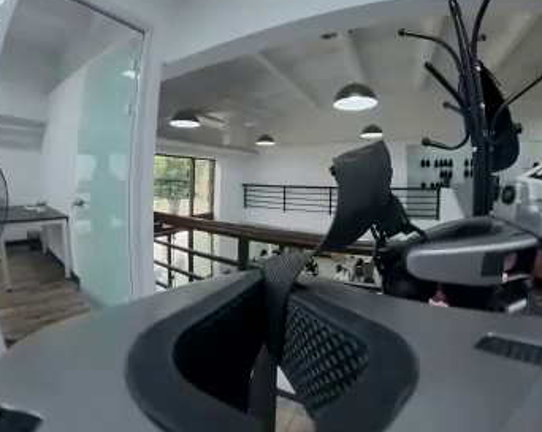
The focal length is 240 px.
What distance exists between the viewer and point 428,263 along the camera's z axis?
6.48 inches

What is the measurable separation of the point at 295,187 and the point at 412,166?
135.50 inches

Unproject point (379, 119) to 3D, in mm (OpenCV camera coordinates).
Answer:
(2658, -2230, 5157)

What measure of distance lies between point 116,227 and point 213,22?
1.604 metres

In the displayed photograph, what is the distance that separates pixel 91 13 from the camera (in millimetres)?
945

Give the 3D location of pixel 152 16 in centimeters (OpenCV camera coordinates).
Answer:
(-89.1, -142.6, 124.9)

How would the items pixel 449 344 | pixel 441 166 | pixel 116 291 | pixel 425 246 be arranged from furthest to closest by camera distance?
pixel 441 166 → pixel 116 291 → pixel 425 246 → pixel 449 344

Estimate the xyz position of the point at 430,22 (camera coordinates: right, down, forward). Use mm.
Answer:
(2364, -2615, 2333)

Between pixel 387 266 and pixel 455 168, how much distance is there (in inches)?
287.11

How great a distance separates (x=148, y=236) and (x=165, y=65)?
129.4cm

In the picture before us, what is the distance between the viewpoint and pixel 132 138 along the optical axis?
1.395 metres

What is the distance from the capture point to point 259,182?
761.7 centimetres

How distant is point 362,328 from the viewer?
7.0cm

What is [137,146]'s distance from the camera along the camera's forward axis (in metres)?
1.409

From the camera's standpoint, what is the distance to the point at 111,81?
1.422 metres

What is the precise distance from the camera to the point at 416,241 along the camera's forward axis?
18.5 centimetres

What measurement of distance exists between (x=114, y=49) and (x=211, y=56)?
80.1 centimetres

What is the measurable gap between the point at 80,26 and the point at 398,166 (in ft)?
22.990

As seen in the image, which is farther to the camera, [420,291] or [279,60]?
[279,60]

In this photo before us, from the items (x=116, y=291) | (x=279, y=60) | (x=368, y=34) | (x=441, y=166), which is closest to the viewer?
(x=116, y=291)

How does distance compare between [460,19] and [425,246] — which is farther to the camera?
[460,19]

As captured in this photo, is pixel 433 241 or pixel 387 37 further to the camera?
pixel 387 37

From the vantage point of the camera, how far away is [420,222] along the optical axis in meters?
6.034
